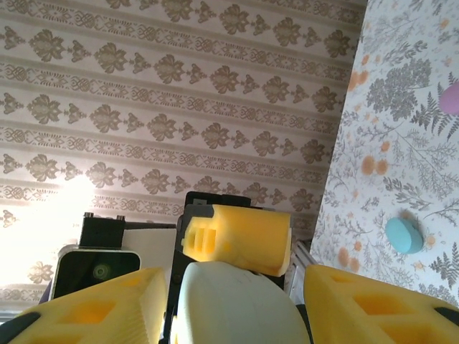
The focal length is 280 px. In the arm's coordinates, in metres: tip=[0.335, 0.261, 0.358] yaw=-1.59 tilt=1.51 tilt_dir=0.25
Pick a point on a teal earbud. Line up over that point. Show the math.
Teal earbud: pixel (404, 235)
Spot straight below the gripper: (235, 278)
Error right in the picture ≈ -0.192 m, ignoring height (the point only appears right of the landing spot because of the viewpoint)
Error up in the picture ≈ 0.204 m
Picture right, in the arm's axes = (cos(yaw), sin(yaw)) = (cos(-1.59), sin(-1.59)) = (-0.019, -1.000)
Picture up, in the arm's axes = (-sin(yaw), cos(yaw)) = (1.000, -0.019)
Move = error right * picture right + error up * picture up = -0.192 * (-0.019, -1.000) + 0.204 * (1.000, -0.019) = (0.208, 0.188) m
Target = tip + move = (0.335, 0.261) + (0.208, 0.188) = (0.543, 0.449) m
Length of the move = sqrt(0.208^2 + 0.188^2) = 0.280 m
Already lined up (within 0.02 m)? 0.280 >= 0.02, so no
